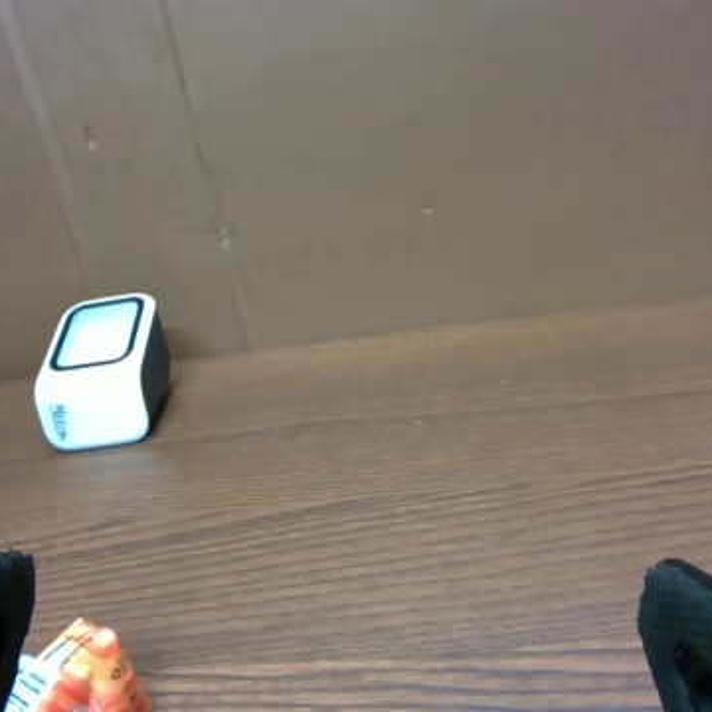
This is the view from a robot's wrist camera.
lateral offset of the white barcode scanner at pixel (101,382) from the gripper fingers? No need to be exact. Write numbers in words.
Left seven inches
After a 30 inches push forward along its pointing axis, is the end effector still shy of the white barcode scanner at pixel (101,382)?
No
